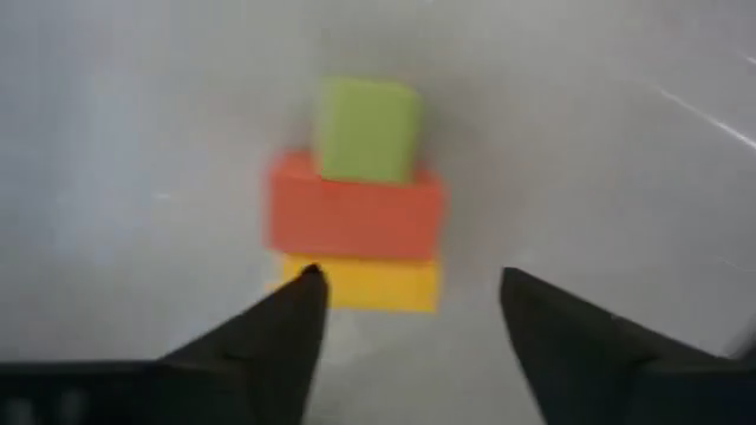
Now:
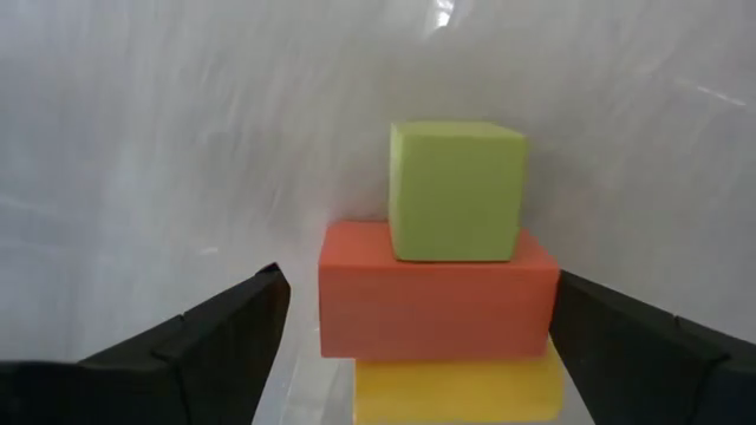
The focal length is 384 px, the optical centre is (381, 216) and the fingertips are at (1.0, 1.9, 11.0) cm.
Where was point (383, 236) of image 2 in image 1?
[314, 160]
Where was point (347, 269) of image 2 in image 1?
[292, 180]
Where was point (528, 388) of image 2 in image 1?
[413, 282]
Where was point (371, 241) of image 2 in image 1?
[307, 162]
